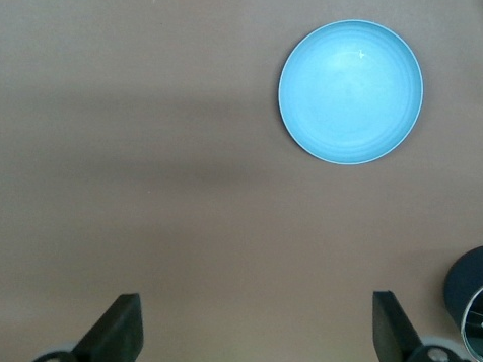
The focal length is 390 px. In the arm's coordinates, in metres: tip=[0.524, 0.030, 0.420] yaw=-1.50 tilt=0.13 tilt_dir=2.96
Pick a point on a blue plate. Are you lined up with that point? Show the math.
Blue plate: pixel (350, 81)
Where the gripper would land: (283, 125)
Error right in the image ≈ 0.097 m
Error up in the image ≈ 0.061 m
Image right, in the arm's axes = (cos(yaw), sin(yaw)) = (cos(-1.50), sin(-1.50)) = (0.071, -0.997)
Image up, in the arm's axes = (-sin(yaw), cos(yaw)) = (0.997, 0.071)
Move = error right * image right + error up * image up = 0.097 * (0.071, -0.997) + 0.061 * (0.997, 0.071) = (0.068, -0.092) m
Goal = tip + move = (0.524, 0.030) + (0.068, -0.092) = (0.592, -0.062) m
Length of the move = sqrt(0.068^2 + (-0.092)^2) = 0.114 m
Lined up (within 0.02 m)? 0.114 >= 0.02, so no
